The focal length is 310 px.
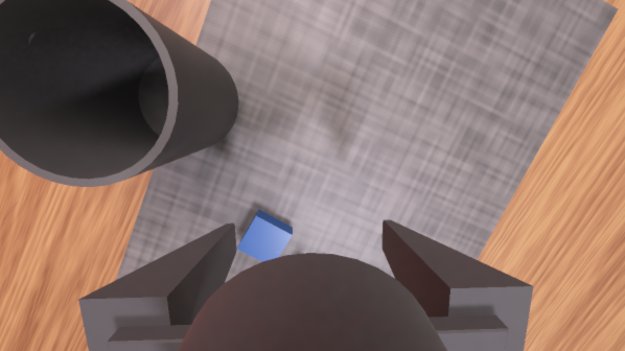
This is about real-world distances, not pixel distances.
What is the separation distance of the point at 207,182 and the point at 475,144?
0.198 m

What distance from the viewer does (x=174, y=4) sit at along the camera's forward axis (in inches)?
7.80

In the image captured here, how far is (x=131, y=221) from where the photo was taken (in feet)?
0.740

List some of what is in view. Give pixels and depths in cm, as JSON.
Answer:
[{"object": "mug", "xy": [95, 86], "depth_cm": 16.0}, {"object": "block", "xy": [265, 237], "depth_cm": 21.5}]

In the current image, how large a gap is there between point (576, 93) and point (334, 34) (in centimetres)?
18.3

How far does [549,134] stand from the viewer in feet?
0.746

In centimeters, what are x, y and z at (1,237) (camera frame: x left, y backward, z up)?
(22.4, -22.3, -4.5)

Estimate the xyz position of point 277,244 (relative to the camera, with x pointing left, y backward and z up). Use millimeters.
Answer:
(25, -217, -49)

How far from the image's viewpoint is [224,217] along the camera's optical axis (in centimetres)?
22.7

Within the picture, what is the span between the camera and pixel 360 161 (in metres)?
0.223

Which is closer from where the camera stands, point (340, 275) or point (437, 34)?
point (340, 275)

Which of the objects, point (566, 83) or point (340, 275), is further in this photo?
point (566, 83)

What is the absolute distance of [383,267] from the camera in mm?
241

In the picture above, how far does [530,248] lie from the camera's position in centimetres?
24.6

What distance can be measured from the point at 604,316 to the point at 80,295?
0.433m

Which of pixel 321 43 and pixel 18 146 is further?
pixel 321 43

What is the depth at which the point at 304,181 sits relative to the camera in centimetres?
22.4

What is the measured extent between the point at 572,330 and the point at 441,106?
23.4 cm
